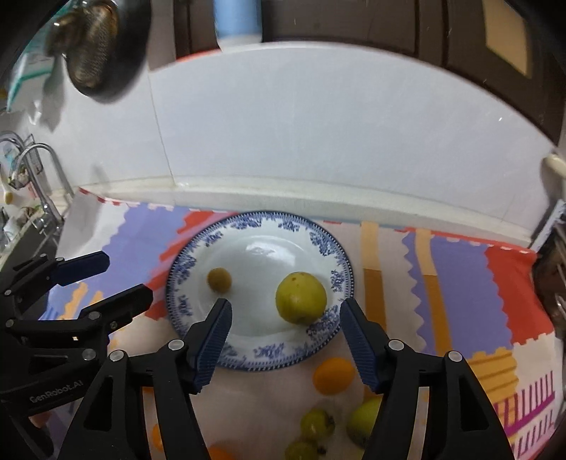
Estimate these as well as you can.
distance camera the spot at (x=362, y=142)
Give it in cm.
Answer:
24 centimetres.
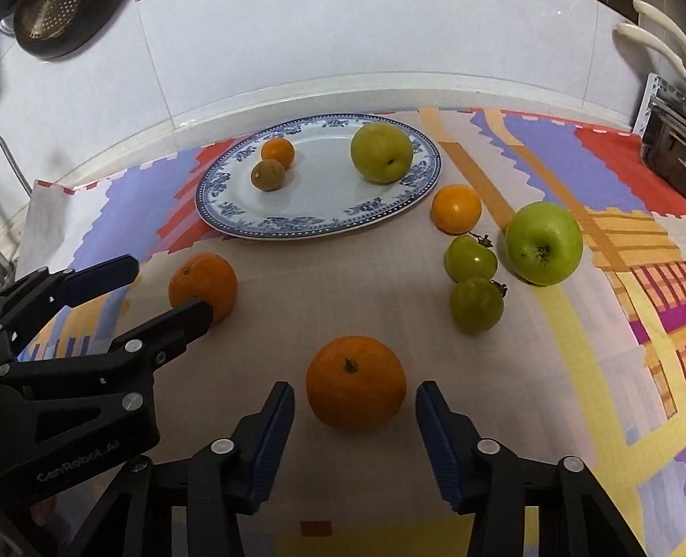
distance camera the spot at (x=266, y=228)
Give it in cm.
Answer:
20 centimetres.
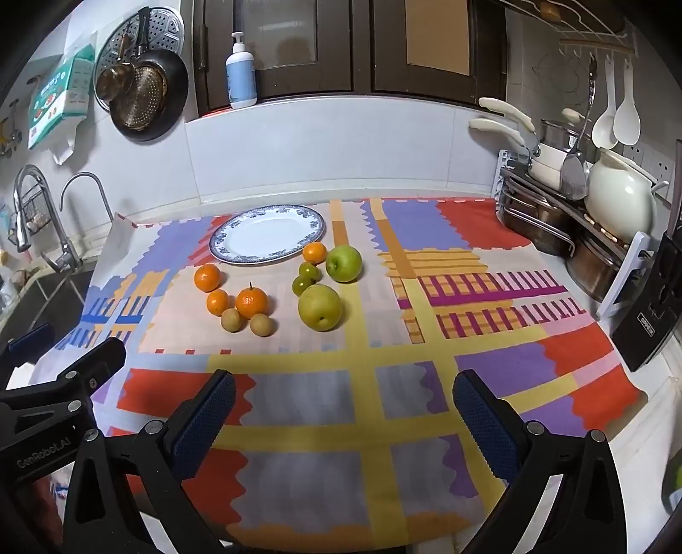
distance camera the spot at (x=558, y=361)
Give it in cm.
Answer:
24 centimetres.
